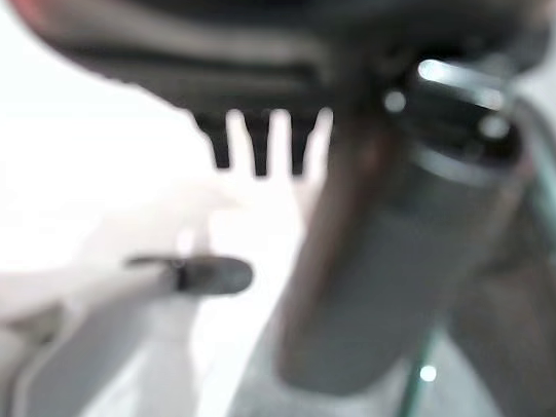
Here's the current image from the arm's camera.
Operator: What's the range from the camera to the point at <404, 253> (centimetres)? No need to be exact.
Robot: 6 centimetres
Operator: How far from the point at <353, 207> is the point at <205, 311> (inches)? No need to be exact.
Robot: 18 inches
